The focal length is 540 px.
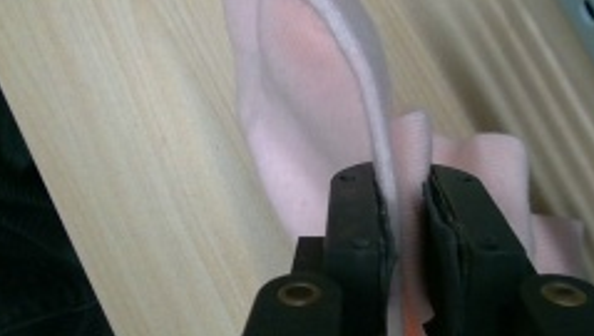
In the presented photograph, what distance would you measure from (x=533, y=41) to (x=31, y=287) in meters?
0.25

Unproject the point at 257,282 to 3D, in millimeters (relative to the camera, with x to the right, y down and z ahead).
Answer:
(-14, 42, 199)

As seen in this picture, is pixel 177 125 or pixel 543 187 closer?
pixel 543 187

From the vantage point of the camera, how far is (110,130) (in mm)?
218

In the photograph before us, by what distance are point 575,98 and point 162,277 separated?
16.3cm

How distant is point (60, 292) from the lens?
0.914 feet

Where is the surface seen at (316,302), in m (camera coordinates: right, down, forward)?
(0.003, 0.017, 0.070)

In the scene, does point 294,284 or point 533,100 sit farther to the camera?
point 533,100

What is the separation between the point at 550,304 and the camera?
6.5cm

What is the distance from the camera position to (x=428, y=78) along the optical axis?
0.19 meters

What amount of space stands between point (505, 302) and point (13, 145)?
0.806 feet

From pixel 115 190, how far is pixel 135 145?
1.9 centimetres

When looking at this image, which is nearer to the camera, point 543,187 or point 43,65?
point 543,187

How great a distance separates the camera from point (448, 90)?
0.19m

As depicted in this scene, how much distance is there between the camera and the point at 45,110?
0.22m

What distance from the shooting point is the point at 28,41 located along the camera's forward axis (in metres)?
0.23

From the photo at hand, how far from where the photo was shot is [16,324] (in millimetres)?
277
